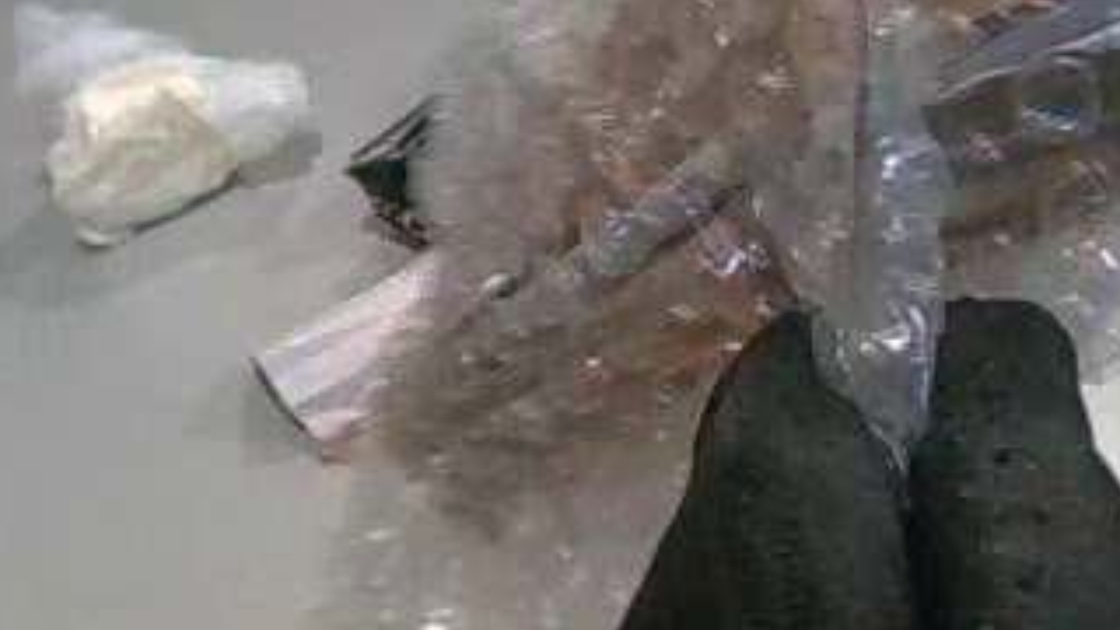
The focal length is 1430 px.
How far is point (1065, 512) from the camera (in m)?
0.070
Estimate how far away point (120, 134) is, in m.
0.330
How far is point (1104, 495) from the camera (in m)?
0.074
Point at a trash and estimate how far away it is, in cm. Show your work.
Pixel: (155, 124)
Endpoints: (113, 244), (169, 38)
Size in the image = √((169 − 113)² + (244 − 38)²) = 213 px
Actual size ≈ 5.2 cm
Depth = focal length × actual size ÷ size in the image = 1430 × 5.2 ÷ 213 = 34.9 cm
